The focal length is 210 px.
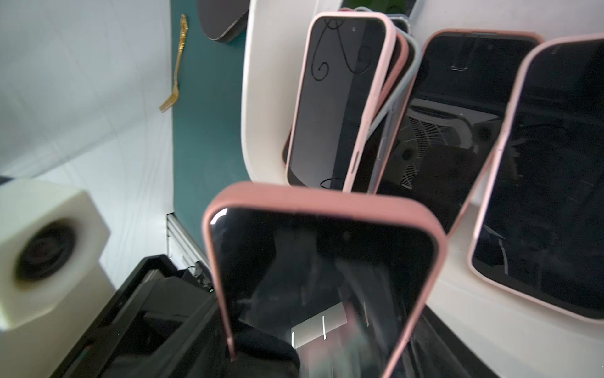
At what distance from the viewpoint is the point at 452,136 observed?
0.169m

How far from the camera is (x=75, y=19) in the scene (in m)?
0.397

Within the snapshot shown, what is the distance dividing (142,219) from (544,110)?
797 millimetres

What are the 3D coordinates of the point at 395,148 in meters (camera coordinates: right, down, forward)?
(0.081, -0.031, 0.196)

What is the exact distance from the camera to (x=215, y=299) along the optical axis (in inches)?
2.96

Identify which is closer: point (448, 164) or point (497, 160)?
point (497, 160)

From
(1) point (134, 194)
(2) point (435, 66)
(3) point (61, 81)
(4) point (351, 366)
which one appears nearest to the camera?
(4) point (351, 366)

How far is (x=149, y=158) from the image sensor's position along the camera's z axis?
558 millimetres

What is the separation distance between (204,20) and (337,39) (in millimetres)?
303

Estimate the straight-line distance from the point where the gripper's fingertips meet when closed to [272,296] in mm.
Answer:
26

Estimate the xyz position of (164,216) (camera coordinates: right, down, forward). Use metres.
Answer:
(-0.439, 0.090, 0.650)

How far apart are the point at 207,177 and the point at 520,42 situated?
0.491m

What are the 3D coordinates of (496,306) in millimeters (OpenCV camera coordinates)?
(130, 78, 145)

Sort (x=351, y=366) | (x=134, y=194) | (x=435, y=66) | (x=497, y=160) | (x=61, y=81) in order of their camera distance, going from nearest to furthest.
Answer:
1. (x=351, y=366)
2. (x=497, y=160)
3. (x=435, y=66)
4. (x=61, y=81)
5. (x=134, y=194)

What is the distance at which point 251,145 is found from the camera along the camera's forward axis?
0.734 ft

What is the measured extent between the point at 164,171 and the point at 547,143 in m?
0.721

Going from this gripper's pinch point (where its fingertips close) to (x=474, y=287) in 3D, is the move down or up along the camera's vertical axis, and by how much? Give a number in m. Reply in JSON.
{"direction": "down", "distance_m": 0.021}

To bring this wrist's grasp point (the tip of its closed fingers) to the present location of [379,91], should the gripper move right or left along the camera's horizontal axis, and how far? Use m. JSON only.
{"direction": "right", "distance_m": 0.053}

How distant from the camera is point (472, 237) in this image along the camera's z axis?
0.540 feet

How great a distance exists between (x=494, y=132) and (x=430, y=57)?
72 mm

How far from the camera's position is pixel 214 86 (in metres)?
0.398

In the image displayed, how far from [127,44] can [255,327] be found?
0.618 meters

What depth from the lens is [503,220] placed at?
149 millimetres

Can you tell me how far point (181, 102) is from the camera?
499mm

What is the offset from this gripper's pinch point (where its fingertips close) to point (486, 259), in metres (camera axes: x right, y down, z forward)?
(0.133, 0.002, 0.063)

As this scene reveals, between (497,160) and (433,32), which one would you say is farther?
(433,32)

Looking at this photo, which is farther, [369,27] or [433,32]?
[433,32]
